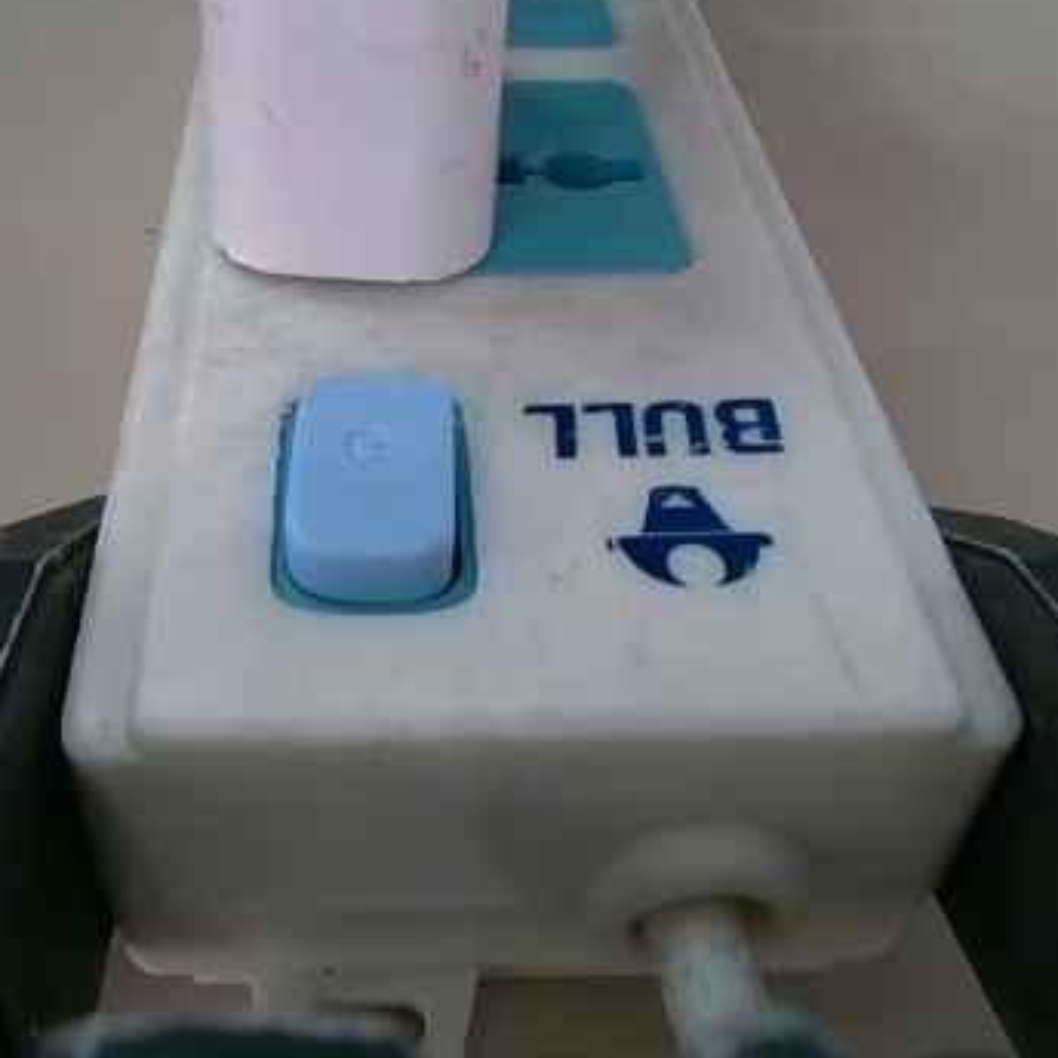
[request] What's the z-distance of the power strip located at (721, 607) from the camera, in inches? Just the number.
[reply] 3
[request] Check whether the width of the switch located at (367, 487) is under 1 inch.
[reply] Yep
